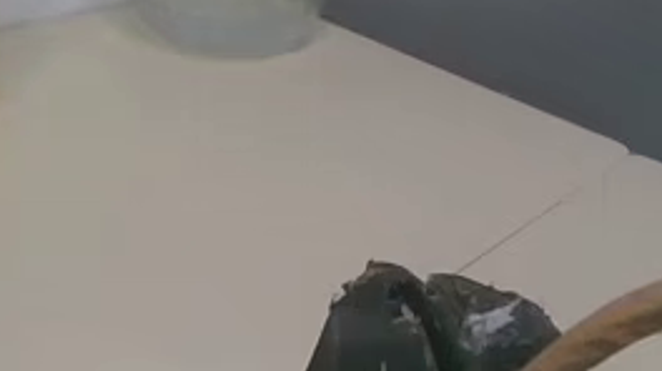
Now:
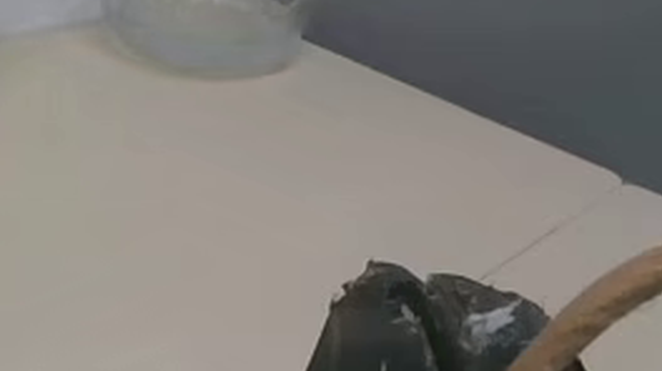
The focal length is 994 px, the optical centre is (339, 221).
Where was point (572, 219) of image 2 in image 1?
[581, 188]
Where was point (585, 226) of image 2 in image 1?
[593, 195]
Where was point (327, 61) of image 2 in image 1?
[343, 39]
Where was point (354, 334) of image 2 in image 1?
on the gripper
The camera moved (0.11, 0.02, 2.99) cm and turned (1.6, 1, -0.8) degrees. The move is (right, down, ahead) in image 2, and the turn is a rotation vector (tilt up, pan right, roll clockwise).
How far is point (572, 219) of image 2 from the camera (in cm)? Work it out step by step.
Match in image 1: (581, 188)
Lens distortion: small
With the camera's turn undone = (581, 188) rotated by (-1.6, -1, 0.8) degrees = (563, 219)
Shift in x = 563 − 572 = -9 px, too small to triangulate
Depth by eye ≈ 60.0 cm
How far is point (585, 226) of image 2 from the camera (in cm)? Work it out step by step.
Match in image 1: (593, 195)
Lens distortion: small
With the camera's turn undone = (593, 195) rotated by (-1.6, -1, 0.8) degrees = (575, 226)
Shift in x = 575 − 585 = -10 px
Pixels from centre = 575 − 339 = 236 px
Depth = (focal length × move right − pixels from centre × move ahead) ÷ shift = (994 × 0.11 − 236 × 2.99) ÷ (-10) = (109.34 − 705.64) ÷ (-10) = -596.3 ÷ (-10) = 59.6 cm
